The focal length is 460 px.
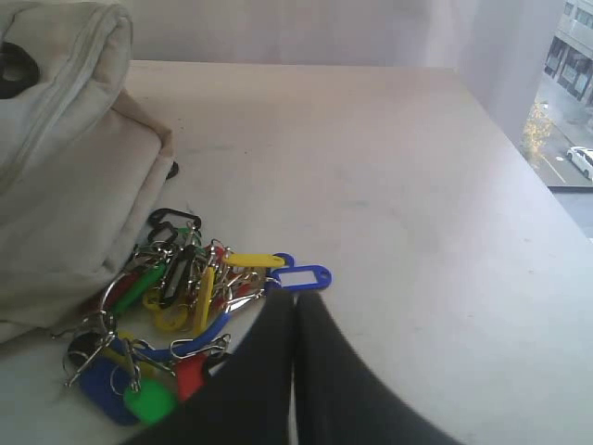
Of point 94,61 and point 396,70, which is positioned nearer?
point 94,61

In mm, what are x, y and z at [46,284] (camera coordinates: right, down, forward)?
(-159, 52, 294)

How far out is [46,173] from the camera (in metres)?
0.326

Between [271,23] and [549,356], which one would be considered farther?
[271,23]

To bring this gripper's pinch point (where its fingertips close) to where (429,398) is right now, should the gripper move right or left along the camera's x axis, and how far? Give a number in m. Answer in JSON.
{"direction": "right", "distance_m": 0.080}

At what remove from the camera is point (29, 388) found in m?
0.273

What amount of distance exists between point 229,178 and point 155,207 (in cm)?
7.9

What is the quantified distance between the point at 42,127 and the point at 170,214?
0.169 metres

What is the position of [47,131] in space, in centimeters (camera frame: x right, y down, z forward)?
(-13.3, -3.8, 24.7)

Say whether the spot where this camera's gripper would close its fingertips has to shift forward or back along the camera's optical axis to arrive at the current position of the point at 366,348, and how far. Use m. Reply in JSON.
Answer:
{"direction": "forward", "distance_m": 0.181}

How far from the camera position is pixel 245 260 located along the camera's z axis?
1.101 feet

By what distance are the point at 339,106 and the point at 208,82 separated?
0.632 feet

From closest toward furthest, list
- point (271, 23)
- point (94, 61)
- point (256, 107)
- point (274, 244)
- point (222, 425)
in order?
point (222, 425) → point (94, 61) → point (274, 244) → point (256, 107) → point (271, 23)

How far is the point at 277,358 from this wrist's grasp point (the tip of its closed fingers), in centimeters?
3.7

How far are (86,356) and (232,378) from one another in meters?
0.243

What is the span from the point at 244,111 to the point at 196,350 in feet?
1.181

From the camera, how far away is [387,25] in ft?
2.453

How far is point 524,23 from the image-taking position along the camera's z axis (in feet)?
2.299

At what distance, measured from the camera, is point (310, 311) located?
10.3 cm

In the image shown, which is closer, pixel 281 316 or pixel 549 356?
pixel 281 316

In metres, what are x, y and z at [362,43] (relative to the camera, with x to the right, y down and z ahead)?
(0.112, -0.266, 0.763)

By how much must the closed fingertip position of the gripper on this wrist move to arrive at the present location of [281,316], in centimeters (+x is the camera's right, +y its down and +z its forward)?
(-0.3, -0.7, -2.1)

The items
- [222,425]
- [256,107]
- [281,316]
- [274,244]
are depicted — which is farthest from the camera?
[256,107]

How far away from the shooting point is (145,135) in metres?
0.455

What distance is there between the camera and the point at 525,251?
1.236 feet

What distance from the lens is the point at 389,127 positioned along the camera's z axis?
548 mm

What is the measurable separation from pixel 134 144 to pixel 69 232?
0.135 m
